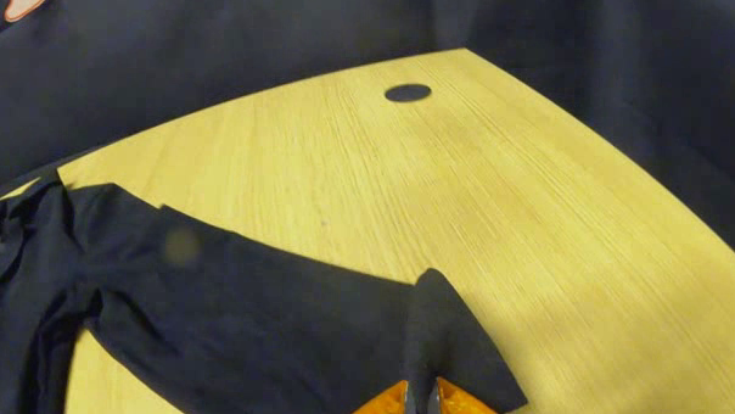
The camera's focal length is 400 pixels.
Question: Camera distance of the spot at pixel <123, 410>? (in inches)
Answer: Approx. 6.9 inches.

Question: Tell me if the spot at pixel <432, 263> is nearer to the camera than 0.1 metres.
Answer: No.

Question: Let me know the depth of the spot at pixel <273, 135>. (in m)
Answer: Approx. 0.427 metres.

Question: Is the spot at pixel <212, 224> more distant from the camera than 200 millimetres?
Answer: Yes.

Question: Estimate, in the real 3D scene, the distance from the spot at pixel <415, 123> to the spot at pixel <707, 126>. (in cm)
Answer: Approx. 49.6 centimetres.

